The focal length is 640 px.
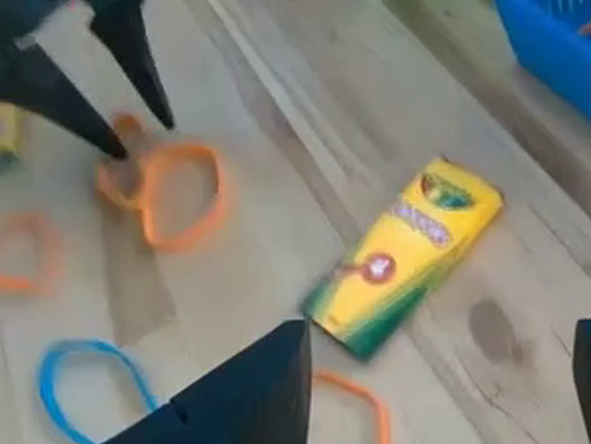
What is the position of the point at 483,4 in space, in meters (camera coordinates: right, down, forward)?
(0.110, -0.127, 0.362)

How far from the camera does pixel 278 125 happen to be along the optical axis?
359 mm

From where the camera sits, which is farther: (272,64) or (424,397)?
(272,64)

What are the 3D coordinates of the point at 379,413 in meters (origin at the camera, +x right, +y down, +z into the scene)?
(0.034, 0.076, 0.251)

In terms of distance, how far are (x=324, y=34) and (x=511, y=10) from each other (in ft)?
0.435

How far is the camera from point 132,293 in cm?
32.6

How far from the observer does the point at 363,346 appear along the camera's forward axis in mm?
260

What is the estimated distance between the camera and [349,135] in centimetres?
33.9

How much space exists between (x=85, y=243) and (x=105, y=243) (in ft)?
0.039

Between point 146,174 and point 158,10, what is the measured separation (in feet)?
0.490

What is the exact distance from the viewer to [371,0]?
0.394 metres

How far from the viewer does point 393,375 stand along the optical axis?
10.18 inches

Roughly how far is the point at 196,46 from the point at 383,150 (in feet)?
0.528

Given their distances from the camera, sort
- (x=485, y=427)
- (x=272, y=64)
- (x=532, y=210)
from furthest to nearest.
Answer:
(x=272, y=64) > (x=532, y=210) > (x=485, y=427)

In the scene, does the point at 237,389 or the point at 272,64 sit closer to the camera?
the point at 237,389

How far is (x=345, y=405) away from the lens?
25.9 cm

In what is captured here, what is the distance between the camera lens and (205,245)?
328 mm
